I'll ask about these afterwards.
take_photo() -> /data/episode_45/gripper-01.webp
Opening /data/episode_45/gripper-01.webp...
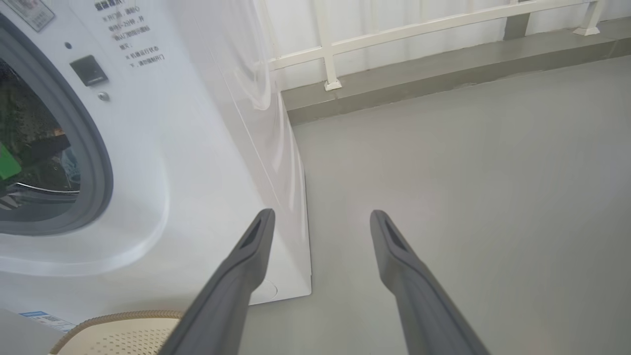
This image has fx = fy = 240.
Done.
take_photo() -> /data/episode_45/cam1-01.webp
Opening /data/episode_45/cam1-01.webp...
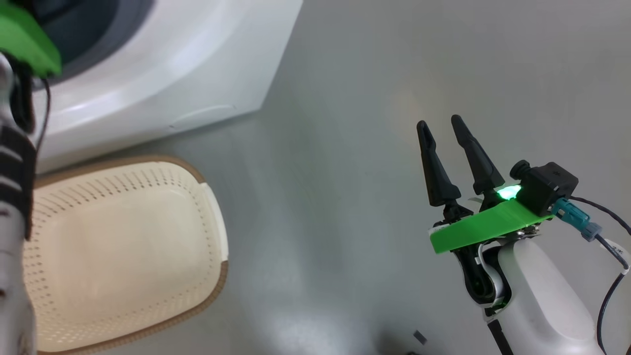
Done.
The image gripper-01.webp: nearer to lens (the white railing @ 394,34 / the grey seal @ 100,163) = The grey seal.
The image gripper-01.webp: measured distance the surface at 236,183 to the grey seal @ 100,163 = 144 millimetres.
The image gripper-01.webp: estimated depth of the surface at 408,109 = 876 millimetres.
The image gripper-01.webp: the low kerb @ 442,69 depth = 889 millimetres.
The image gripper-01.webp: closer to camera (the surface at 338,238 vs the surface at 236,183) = The surface at 236,183.
